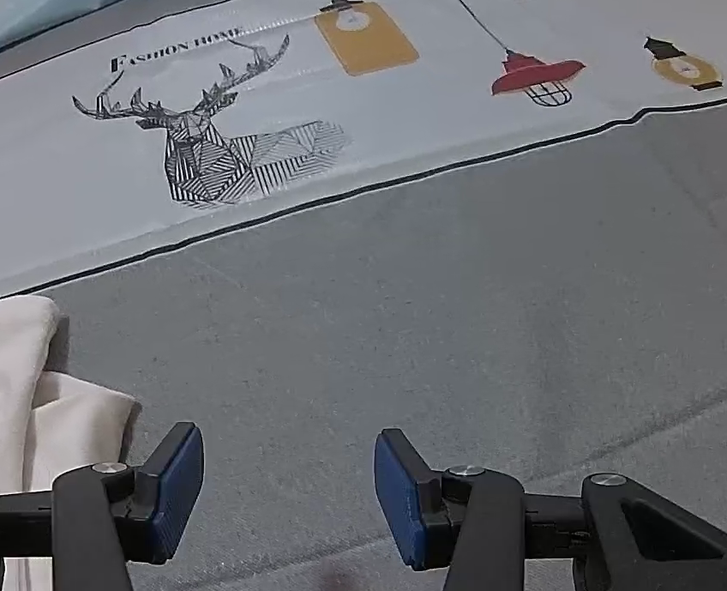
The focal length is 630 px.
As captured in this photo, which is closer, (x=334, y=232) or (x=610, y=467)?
(x=610, y=467)

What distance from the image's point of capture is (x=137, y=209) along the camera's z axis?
39.2cm

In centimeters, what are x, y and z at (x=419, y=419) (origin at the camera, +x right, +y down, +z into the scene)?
(2.6, 5.5, 28.4)

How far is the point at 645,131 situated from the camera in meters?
0.400

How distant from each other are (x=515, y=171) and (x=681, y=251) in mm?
113

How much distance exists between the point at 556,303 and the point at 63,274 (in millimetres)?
284

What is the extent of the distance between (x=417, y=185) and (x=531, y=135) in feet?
0.297

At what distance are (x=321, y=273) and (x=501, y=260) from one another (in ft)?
0.319

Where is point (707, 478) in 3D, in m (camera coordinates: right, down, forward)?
(0.156, 0.080, 0.250)

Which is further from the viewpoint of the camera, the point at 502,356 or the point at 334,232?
the point at 334,232

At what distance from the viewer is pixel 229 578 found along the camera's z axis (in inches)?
9.55

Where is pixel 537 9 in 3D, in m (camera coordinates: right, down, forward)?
(0.160, -0.250, 0.516)

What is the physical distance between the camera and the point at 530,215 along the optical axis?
359mm

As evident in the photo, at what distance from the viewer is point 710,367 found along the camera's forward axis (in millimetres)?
284

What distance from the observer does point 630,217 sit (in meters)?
0.352

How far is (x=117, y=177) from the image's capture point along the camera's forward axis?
1.363 ft

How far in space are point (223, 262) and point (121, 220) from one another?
0.086 m

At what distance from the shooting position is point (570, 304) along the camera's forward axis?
31.7cm

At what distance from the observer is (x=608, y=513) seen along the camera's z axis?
82mm

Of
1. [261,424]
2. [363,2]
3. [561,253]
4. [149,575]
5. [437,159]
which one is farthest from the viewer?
[363,2]

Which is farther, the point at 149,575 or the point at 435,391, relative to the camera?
the point at 435,391

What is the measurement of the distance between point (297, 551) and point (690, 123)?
0.376 meters

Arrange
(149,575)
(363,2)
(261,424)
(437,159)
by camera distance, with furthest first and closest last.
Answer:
(363,2)
(437,159)
(261,424)
(149,575)
